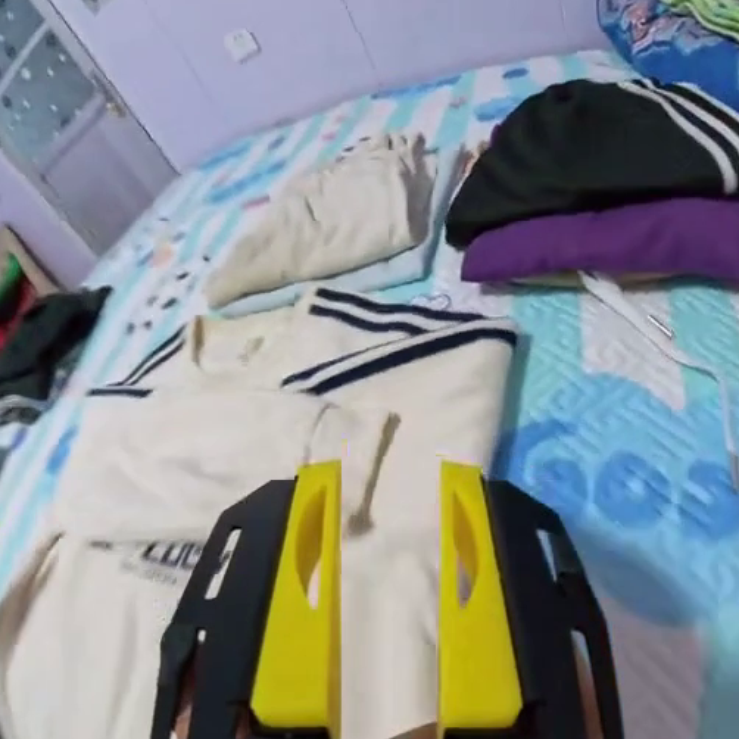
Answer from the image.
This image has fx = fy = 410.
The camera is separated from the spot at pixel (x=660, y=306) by 285 mm.
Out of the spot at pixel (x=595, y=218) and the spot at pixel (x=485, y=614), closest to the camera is the spot at pixel (x=485, y=614).
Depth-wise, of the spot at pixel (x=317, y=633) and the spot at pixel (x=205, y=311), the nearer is the spot at pixel (x=317, y=633).
